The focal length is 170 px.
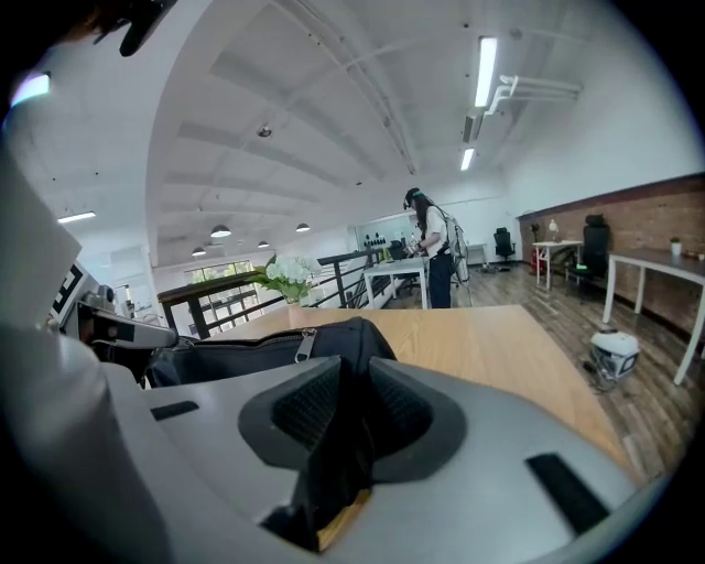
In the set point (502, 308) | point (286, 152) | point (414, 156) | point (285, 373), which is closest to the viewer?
point (285, 373)

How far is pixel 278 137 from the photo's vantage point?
2.52 metres

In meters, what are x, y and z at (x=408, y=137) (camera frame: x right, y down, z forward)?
(1.177, -3.084, 2.915)

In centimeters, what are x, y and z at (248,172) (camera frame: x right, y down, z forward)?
(-259.1, -256.5, 325.0)

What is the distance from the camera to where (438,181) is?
4.51 m

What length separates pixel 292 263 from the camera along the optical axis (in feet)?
1.40

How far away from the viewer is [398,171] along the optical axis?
15.333 ft

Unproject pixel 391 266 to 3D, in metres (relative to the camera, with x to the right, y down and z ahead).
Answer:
(0.526, -0.161, 2.318)

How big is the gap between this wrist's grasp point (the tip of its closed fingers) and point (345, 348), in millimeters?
11

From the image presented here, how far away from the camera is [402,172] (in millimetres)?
4736

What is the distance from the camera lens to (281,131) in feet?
7.85

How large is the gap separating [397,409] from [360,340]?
0.179 ft

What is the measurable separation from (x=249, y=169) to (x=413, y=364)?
4749 mm

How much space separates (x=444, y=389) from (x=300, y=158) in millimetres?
4608

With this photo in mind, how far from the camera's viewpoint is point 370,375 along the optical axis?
9.8cm

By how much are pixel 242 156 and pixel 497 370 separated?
4.55m

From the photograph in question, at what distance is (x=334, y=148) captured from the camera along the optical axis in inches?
127.95

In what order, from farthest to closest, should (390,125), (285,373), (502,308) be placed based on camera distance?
(390,125) > (502,308) > (285,373)

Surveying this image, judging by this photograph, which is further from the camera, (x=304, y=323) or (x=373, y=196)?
(x=373, y=196)

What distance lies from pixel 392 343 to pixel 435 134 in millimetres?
4461

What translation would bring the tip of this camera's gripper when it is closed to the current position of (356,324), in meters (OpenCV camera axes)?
(0.009, -0.013, 0.031)

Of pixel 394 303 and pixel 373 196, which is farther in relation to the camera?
pixel 373 196

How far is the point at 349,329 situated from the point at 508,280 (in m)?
4.17

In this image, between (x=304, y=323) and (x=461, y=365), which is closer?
(x=461, y=365)

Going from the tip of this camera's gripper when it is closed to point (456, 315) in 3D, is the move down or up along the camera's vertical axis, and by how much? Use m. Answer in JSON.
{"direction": "down", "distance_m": 0.073}

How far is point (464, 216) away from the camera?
433.8 centimetres

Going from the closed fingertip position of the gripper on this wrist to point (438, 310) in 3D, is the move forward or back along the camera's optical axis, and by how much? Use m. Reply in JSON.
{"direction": "forward", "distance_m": 0.456}
